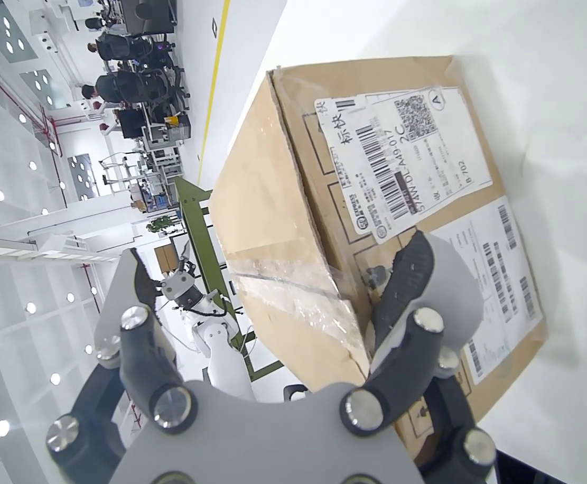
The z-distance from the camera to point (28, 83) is 453.6 cm.
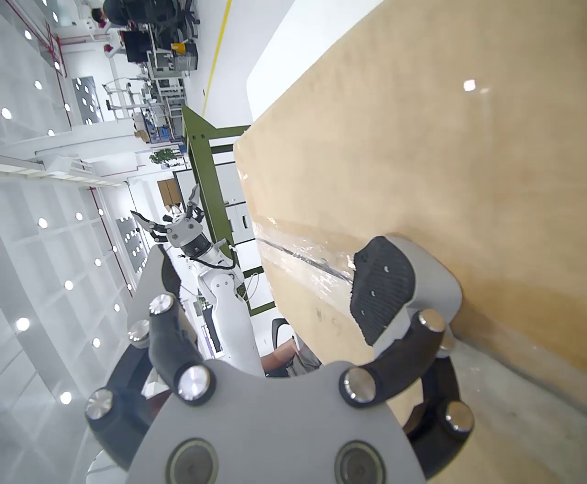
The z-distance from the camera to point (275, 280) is 28.4 cm.
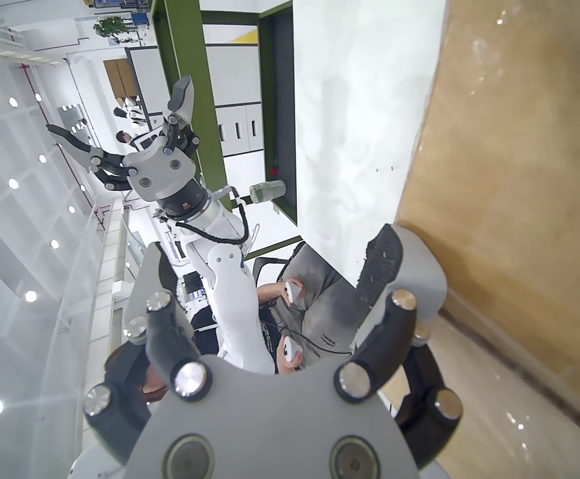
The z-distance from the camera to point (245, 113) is 153.6 cm.
